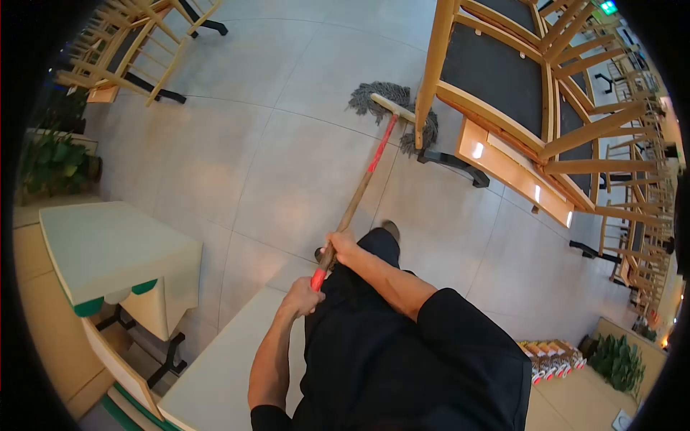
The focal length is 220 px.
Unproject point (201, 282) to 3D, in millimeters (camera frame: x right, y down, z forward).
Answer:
(-1085, 412, 1279)

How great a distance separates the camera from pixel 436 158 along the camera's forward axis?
111.2cm

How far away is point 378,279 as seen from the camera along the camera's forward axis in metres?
0.456

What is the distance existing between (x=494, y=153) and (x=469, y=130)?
10.1cm

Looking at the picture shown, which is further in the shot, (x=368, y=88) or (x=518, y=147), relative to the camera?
(x=368, y=88)

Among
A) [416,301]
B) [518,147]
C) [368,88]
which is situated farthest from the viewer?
[368,88]

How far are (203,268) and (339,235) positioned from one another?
50.73 inches

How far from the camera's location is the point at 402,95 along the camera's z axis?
116.0 cm

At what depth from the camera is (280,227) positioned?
4.191 feet

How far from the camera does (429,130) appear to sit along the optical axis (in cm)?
116.4

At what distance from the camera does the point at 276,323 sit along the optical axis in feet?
1.262

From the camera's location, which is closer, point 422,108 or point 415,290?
point 415,290

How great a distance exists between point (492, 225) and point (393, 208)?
2.306 feet

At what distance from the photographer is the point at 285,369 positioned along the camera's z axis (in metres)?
0.356

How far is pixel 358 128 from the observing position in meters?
1.198

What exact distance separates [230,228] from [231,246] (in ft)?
0.375

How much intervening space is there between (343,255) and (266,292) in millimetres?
982

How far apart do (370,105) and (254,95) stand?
715 mm

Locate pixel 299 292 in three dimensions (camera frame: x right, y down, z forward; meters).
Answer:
(-0.113, 0.143, 0.445)

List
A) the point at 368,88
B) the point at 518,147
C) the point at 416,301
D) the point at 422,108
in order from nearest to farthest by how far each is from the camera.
the point at 416,301, the point at 518,147, the point at 422,108, the point at 368,88

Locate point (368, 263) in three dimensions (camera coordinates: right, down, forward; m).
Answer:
(0.032, 0.084, 0.476)

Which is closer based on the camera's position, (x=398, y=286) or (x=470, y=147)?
(x=398, y=286)

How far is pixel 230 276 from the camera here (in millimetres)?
1282
